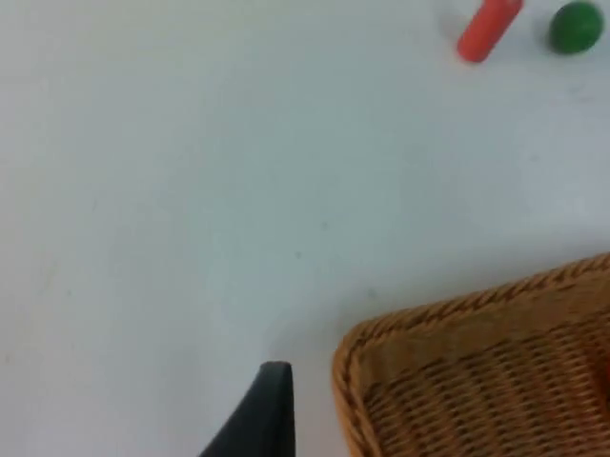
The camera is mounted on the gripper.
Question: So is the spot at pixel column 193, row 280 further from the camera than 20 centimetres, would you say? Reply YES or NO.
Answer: YES

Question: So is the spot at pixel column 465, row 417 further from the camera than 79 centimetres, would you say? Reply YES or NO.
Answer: NO

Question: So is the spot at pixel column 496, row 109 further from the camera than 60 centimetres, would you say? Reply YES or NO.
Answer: NO

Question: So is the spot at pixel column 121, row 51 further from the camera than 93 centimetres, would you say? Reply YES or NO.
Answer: NO

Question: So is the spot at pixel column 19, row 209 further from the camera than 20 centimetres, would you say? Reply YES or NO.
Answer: YES

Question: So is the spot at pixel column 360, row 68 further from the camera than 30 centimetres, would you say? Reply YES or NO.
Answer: YES

